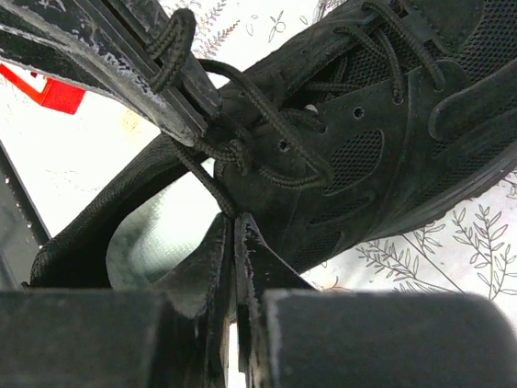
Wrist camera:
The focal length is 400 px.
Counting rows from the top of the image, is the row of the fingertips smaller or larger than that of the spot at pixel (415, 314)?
The row number is smaller for the fingertips.

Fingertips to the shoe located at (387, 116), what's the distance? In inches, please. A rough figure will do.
Around 3 inches, I'd say.

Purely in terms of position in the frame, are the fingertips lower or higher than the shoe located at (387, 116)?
In the frame, the fingertips appear lower than the shoe located at (387, 116).

